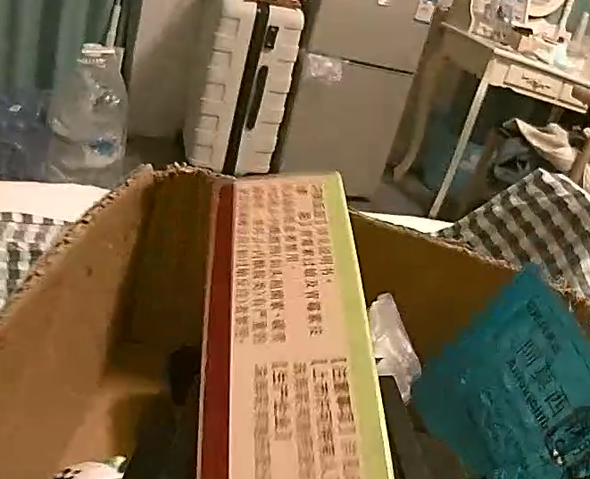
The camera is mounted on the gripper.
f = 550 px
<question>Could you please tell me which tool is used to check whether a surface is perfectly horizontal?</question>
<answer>A spirit level</answer>
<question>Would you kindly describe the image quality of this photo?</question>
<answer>The photo is somewhat soft and grainy, so the small printed text is hard to read.</answer>
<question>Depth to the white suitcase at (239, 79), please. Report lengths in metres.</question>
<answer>1.64 m.</answer>
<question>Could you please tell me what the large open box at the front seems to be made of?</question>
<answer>Brown corrugated cardboard</answer>
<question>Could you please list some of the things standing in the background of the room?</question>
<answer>A suitcase, a fridge, a large clear bottle and a dressing table</answer>
